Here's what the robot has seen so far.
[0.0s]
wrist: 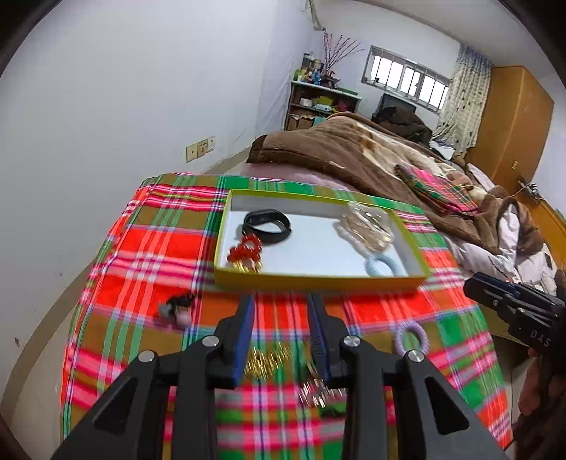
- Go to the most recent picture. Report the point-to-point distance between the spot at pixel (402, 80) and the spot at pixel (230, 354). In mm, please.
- 2886 millimeters
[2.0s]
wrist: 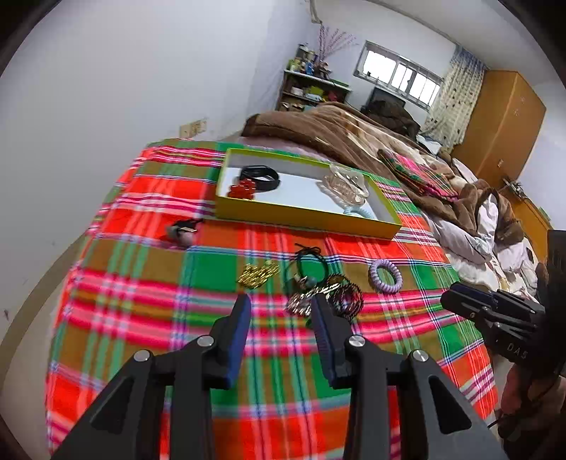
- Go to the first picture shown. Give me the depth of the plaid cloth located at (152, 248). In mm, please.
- 241 millimeters
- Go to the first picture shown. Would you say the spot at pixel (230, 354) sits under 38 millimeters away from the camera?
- no
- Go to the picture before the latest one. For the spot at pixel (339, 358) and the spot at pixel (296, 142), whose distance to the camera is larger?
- the spot at pixel (296, 142)
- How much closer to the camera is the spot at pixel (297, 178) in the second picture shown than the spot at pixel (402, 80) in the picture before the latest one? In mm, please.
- 1306 millimeters
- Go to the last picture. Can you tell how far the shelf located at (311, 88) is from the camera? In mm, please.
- 1931 millimeters
